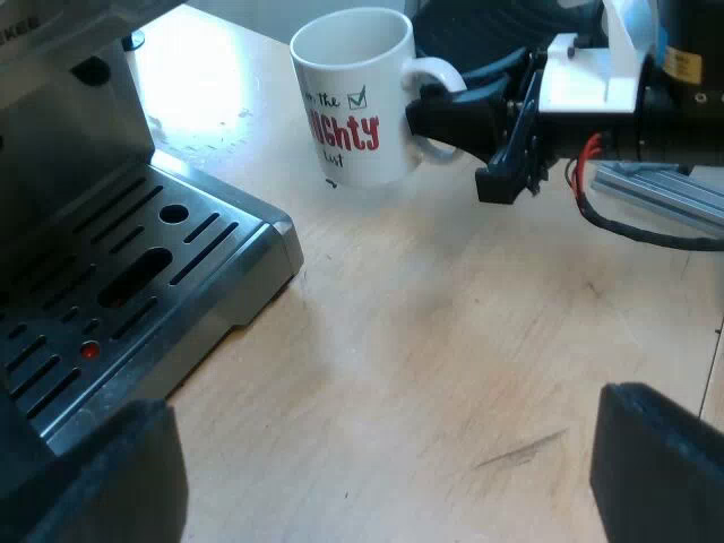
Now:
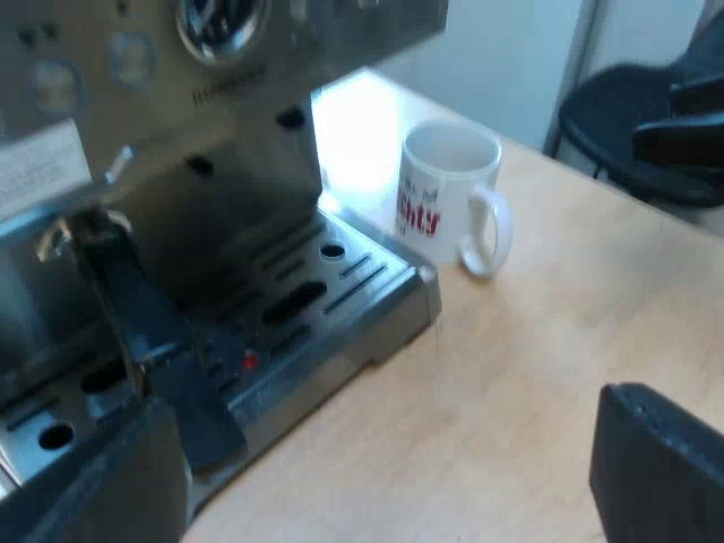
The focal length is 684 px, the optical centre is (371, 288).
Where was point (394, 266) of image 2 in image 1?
[244, 223]
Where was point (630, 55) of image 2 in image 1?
out of view
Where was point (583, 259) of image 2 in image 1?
[441, 189]
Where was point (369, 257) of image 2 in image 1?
[216, 216]
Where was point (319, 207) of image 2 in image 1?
[152, 167]
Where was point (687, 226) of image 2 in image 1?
hidden
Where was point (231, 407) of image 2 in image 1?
[75, 407]
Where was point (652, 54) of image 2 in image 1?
out of view
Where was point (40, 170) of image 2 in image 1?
out of view
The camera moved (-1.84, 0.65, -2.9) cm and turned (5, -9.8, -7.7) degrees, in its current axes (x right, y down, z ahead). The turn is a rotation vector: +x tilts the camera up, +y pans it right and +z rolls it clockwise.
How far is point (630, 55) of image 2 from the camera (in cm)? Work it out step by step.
Match in image 1: out of view, so can't triangulate
Depth by eye ≈ 132.1 cm
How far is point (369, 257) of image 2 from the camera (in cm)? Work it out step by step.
Match in image 1: (216, 216)
Lens distortion: small
Without the rotation = (216, 216) rotated by (-5, 9.8, 7.7) degrees = (343, 265)
Parallax in x = 343 − 369 = -26 px
Pixels from centre = 343 − 371 = -28 px
Depth = (focal length × move right − pixels from centre × move ahead) ÷ parallax = (684 × (-1.84) − (-28) × (-2.9)) ÷ (-26) = (-1258.56 − 81.2) ÷ (-26) = -1339.76 ÷ (-26) = 51.5 cm
